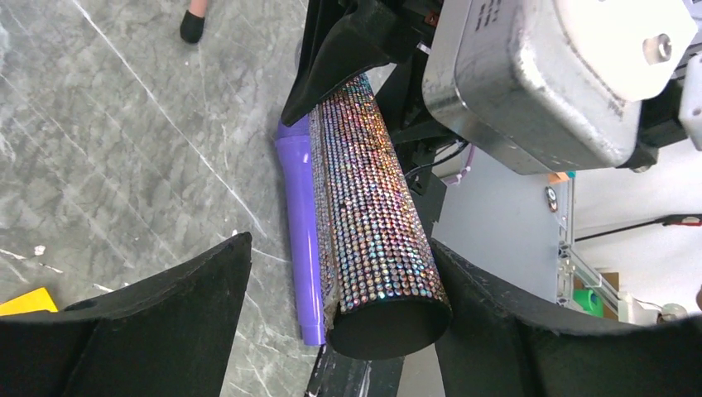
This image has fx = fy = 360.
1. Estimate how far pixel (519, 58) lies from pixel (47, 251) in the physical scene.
about 32 centimetres
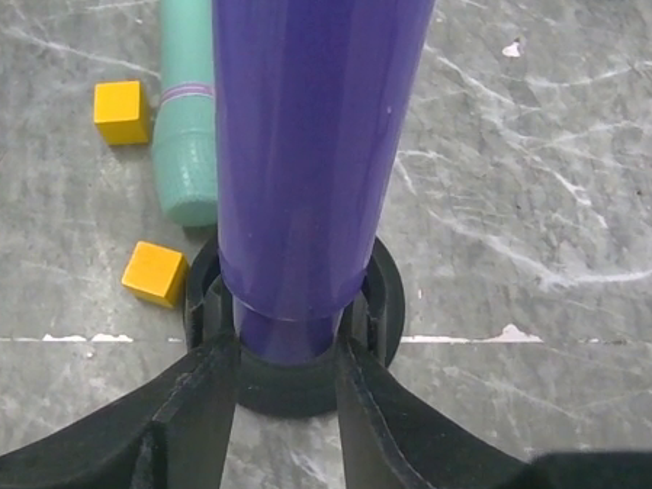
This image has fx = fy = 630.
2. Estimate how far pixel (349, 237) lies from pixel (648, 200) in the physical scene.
about 30 centimetres
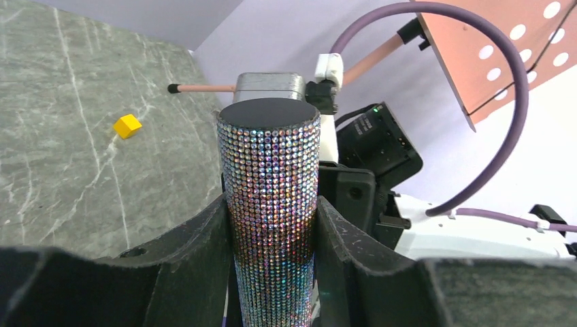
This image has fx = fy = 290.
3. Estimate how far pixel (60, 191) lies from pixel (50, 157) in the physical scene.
about 5 centimetres
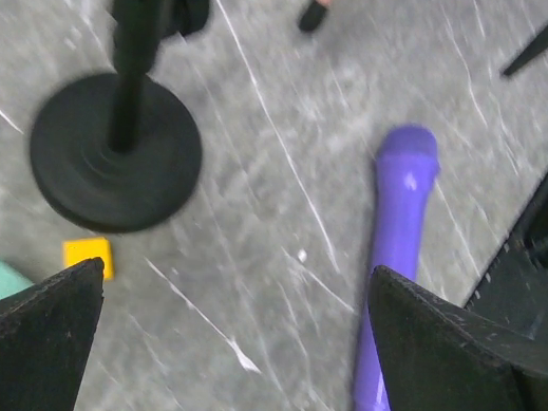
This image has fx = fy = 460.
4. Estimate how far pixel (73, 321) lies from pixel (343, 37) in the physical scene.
about 36 centimetres
